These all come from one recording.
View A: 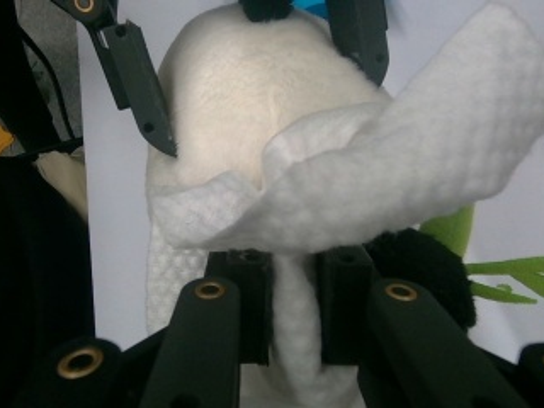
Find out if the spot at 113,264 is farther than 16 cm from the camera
Yes
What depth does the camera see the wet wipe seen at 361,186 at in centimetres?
~7.0 cm
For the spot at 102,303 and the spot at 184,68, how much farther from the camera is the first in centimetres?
~11.4 cm
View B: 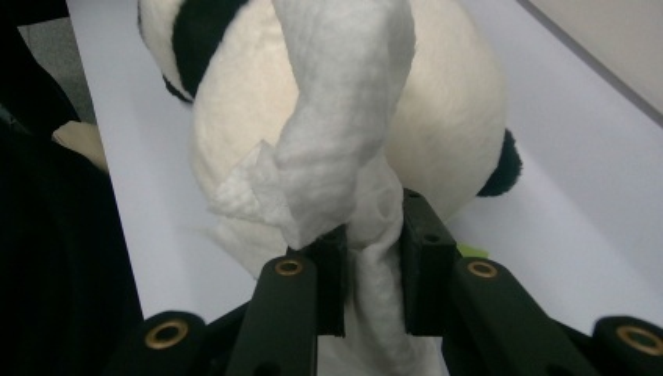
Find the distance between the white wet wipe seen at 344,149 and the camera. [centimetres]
~6.9 cm
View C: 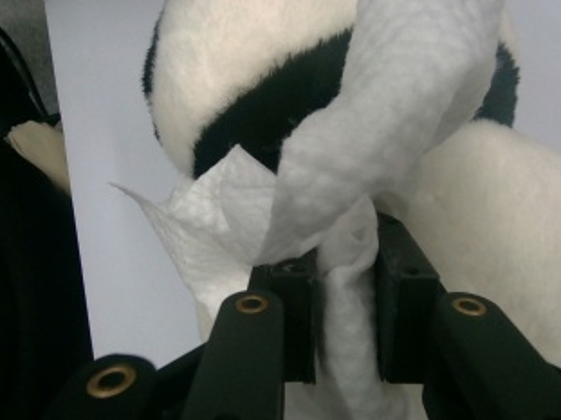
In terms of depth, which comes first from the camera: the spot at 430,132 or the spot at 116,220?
The spot at 430,132
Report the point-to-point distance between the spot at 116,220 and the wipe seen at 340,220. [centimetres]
~17.5 cm
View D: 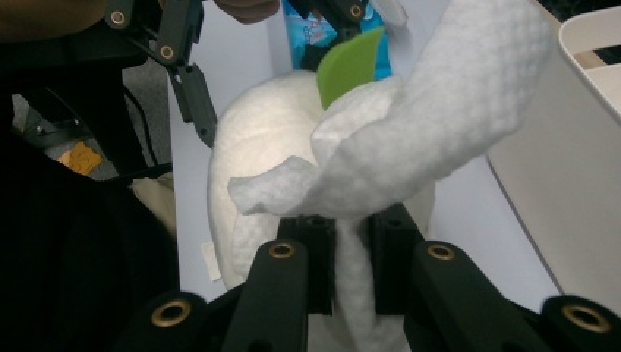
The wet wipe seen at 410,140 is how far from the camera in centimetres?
~6.1 cm
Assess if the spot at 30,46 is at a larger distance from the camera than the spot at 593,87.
Yes
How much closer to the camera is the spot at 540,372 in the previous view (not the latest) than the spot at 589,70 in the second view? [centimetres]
18.5 cm
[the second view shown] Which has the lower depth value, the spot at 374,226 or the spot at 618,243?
The spot at 374,226
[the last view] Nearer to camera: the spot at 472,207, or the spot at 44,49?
The spot at 472,207
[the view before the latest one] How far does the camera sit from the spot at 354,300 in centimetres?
~8.2 cm
